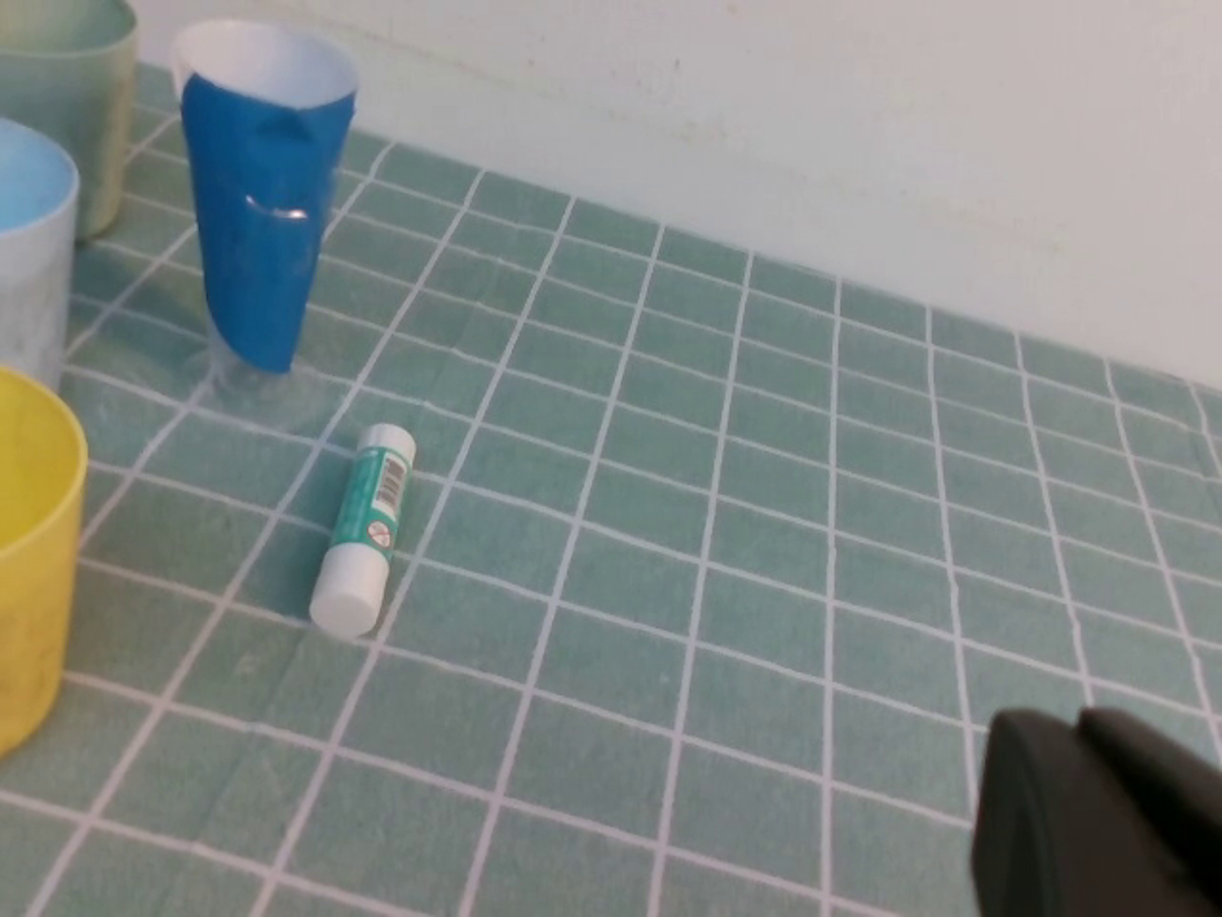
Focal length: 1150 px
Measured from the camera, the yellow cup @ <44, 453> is 285 mm away.
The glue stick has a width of 19 mm.
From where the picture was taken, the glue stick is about 351 mm away.
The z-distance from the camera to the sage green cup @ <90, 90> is 428 mm.
